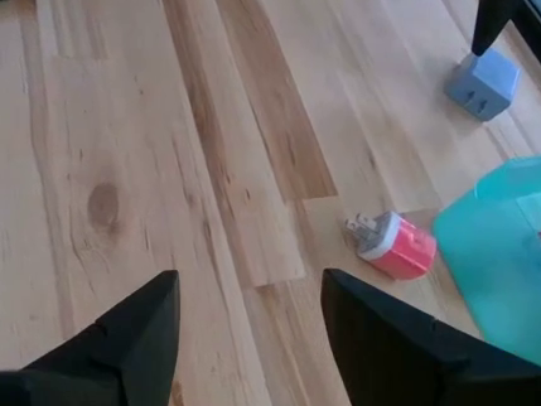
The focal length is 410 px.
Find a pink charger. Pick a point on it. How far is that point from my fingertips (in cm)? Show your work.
Where the fingertips would meet: at (260, 283), depth ~ 10.9 cm
Pink charger: at (395, 243), depth ~ 23.8 cm
Forward = object depth - fingertip depth = 23.8 - 10.9 = 12.9 cm
Right of the fingertips ~ 9.1 cm
Down from the fingertips ~ -0.1 cm
Total distance = sqrt(forward**2 + right**2 + down**2) = sqrt(12.9**2 + 9.1**2 + (-0.1)**2) = 15.8 cm
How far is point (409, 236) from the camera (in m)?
0.24
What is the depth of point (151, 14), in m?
0.30
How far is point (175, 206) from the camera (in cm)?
23.8
